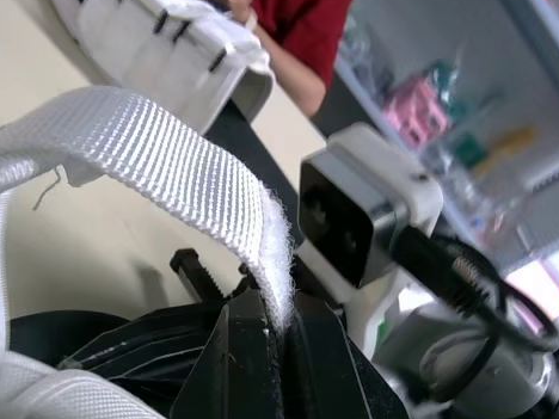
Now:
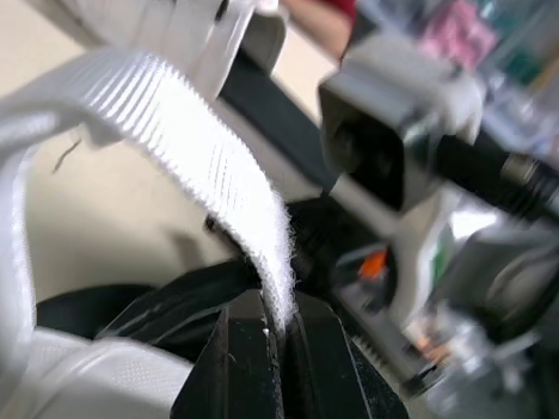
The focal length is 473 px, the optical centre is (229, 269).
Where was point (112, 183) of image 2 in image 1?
[88, 209]
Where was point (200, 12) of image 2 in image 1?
[196, 59]
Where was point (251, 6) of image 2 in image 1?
[245, 62]
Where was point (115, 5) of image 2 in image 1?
[115, 35]
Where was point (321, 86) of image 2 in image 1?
[306, 161]
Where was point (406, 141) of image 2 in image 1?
[376, 227]
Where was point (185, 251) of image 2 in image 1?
[150, 287]
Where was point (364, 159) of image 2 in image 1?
[339, 234]
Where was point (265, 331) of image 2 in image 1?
on the gripper
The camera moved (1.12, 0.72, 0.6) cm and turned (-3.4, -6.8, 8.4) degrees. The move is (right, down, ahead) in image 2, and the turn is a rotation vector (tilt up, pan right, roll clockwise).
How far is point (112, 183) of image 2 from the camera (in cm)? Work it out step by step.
Match in image 1: (88, 209)
Lens distortion: small
With the camera's turn undone = (88, 209) rotated by (3.4, 6.8, -8.4) degrees = (137, 199)
Disparity in x = 137 − 112 = 25 px
Pixels from centre = 137 − 229 = -92 px
Depth = (focal length × move right − pixels from centre × move ahead) / disparity = (473 × 1.12 − (-92) × 0.6) / 25 = (529.76 − (-55.2)) / 25 = 584.96 / 25 = 23.4 cm
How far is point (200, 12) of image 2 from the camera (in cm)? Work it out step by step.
Match in image 1: (196, 59)
Lens distortion: small
With the camera's turn undone = (196, 59) rotated by (3.4, 6.8, -8.4) degrees = (219, 29)
Disparity in x = 219 − 200 = 19 px
Pixels from centre = 219 − 229 = -10 px
Depth = (focal length × move right − pixels from centre × move ahead) / disparity = (473 × 1.12 − (-10) × 0.6) / 19 = (529.76 − (-6)) / 19 = 535.76 / 19 = 28.2 cm
